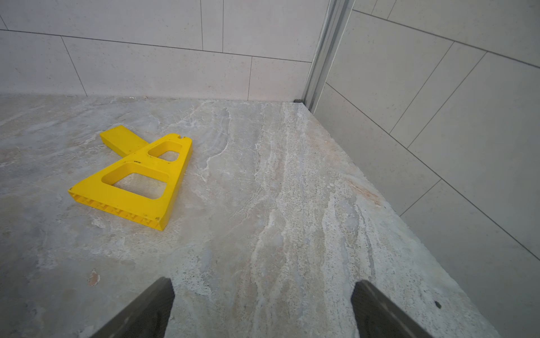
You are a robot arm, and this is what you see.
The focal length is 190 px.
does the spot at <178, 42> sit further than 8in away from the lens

yes

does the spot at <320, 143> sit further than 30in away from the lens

no

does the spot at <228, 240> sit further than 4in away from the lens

yes

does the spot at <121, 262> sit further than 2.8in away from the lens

yes

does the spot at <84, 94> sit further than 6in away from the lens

yes

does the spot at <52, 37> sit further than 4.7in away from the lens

yes

